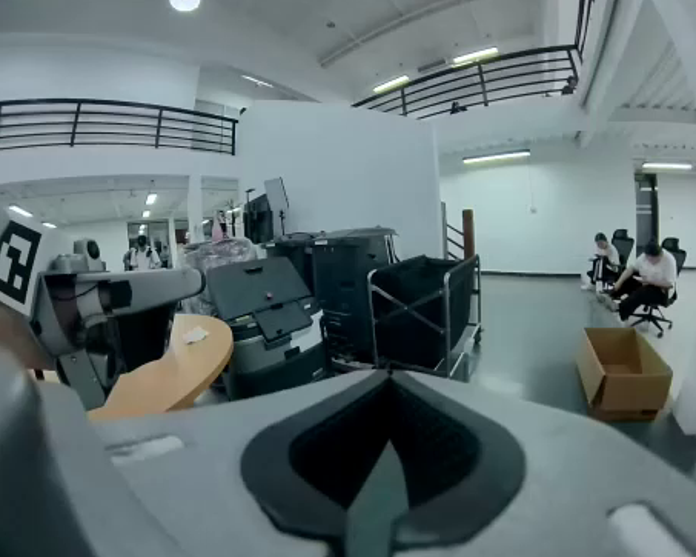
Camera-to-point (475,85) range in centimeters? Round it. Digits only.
251
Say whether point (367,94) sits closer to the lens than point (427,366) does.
no
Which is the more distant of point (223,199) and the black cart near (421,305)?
point (223,199)
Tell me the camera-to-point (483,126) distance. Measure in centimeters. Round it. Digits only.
260
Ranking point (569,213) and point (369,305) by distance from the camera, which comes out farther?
point (569,213)
